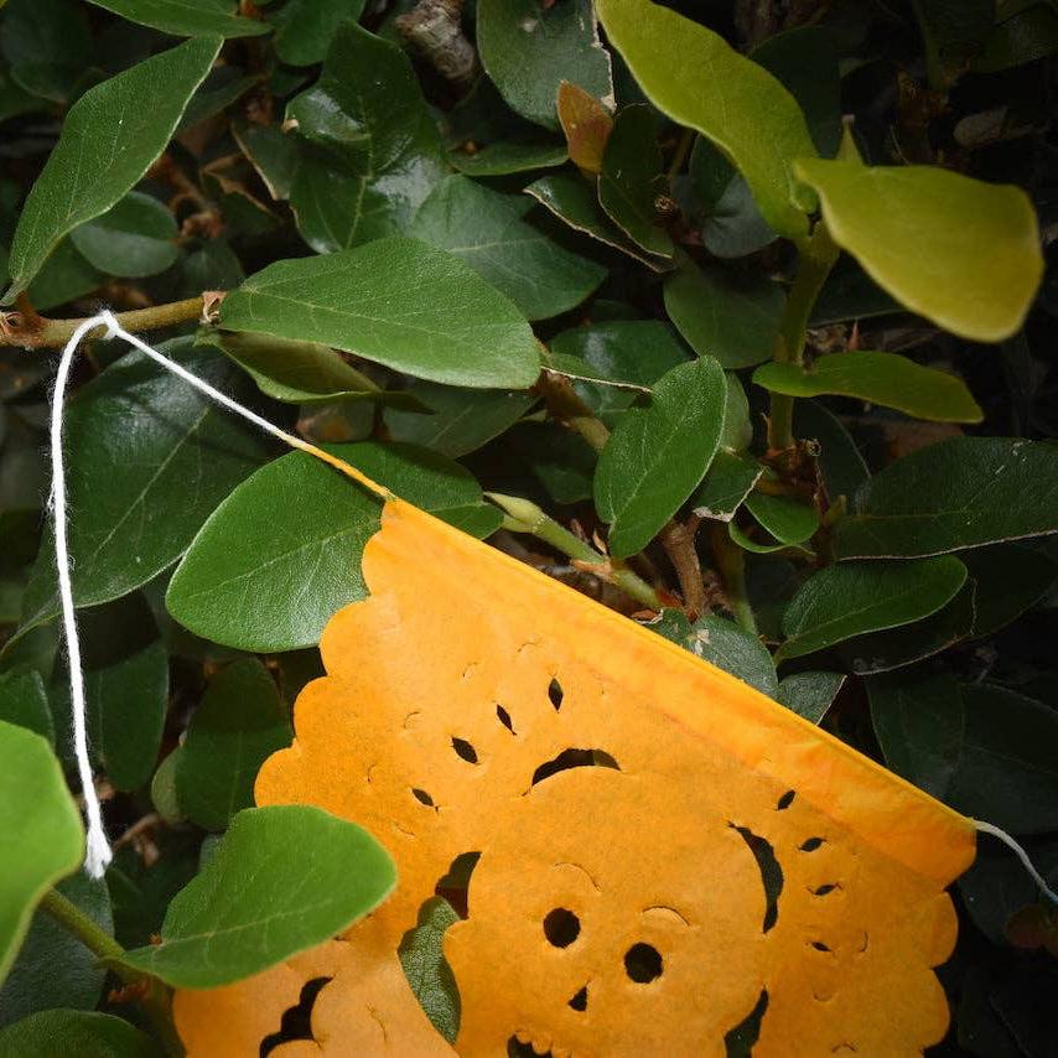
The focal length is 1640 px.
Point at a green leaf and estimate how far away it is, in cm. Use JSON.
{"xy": [394, 312], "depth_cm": 37.9}
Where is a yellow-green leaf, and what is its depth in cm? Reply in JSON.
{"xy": [935, 240], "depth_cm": 30.1}
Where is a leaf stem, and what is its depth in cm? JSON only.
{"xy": [798, 327], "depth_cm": 38.9}
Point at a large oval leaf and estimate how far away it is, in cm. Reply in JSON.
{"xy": [300, 544], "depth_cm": 38.7}
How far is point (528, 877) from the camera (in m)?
0.368
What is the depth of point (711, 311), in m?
0.439
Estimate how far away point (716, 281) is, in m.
0.447
